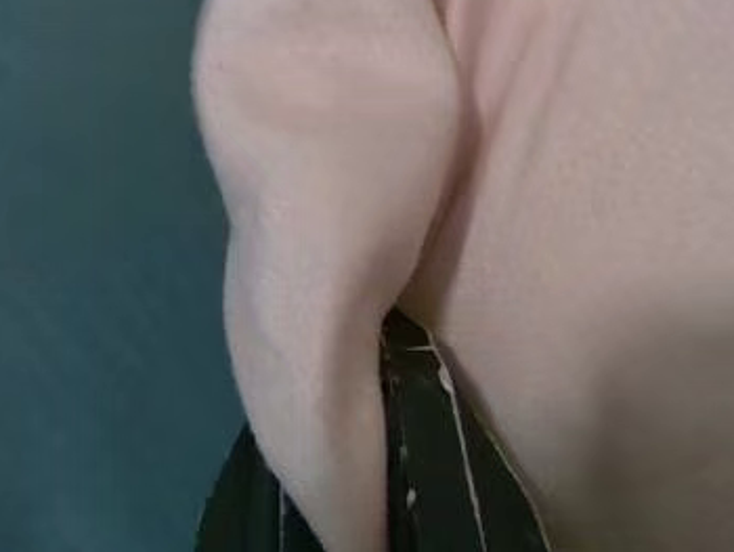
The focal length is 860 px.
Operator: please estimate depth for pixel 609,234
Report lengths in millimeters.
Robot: 88 mm.
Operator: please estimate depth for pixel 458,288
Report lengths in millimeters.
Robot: 90 mm.
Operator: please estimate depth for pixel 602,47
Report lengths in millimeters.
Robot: 91 mm.
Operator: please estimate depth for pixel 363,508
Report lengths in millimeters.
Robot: 70 mm.
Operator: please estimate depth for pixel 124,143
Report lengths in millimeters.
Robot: 304 mm.
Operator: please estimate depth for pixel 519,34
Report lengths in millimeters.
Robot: 94 mm.
